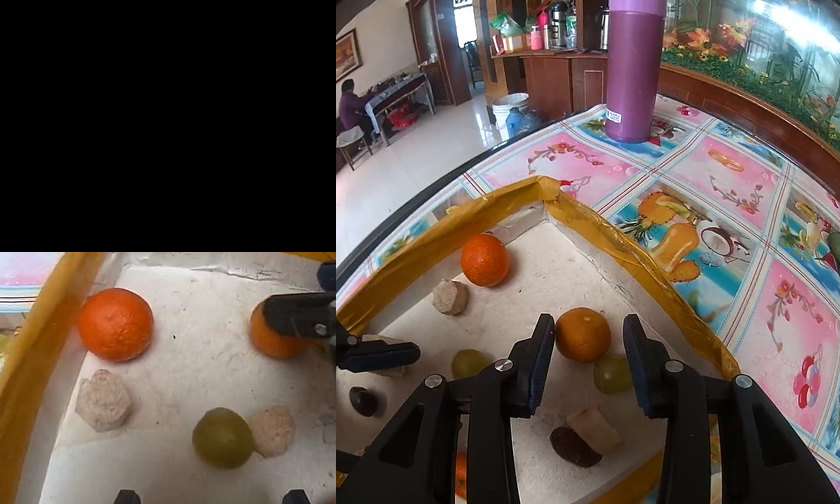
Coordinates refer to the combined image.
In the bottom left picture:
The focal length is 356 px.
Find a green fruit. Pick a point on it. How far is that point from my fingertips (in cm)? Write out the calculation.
Where the fingertips would meet: at (208, 499), depth ≈ 13.1 cm
Green fruit: at (222, 438), depth ≈ 14.0 cm
Forward = object depth - fingertip depth = 14.0 - 13.1 = 0.9 cm
Right of the fingertips ≈ 0.6 cm
Down from the fingertips ≈ -2.2 cm
Total distance = √(forward² + right² + down²) = √(0.9² + 0.6² + (-2.2)²) = 2.5 cm
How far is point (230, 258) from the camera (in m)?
0.19
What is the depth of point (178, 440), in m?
0.16
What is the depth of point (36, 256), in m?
0.22
